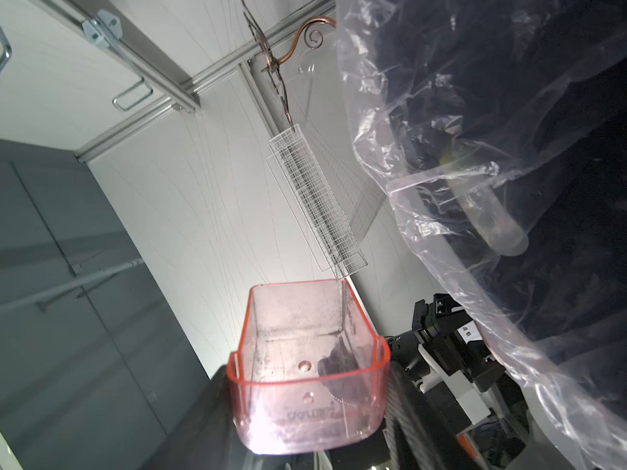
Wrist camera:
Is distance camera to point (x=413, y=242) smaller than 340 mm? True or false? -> true
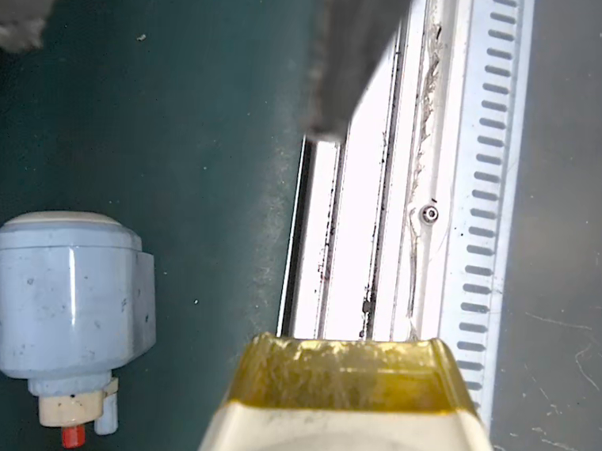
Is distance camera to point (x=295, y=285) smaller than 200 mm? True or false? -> false
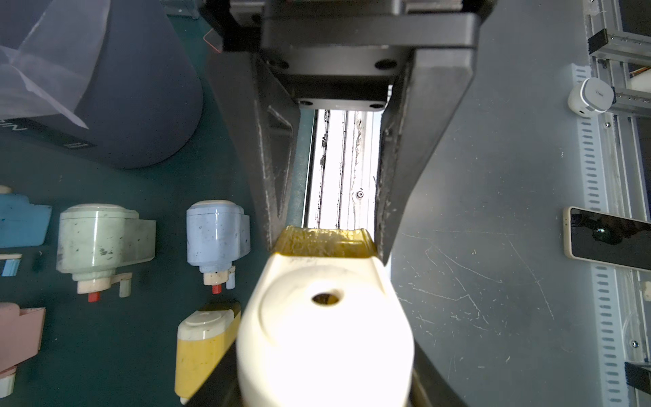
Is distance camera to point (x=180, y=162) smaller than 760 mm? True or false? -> true
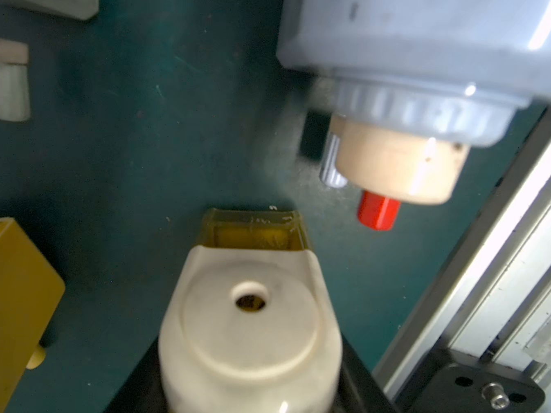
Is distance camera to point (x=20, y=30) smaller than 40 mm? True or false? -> false
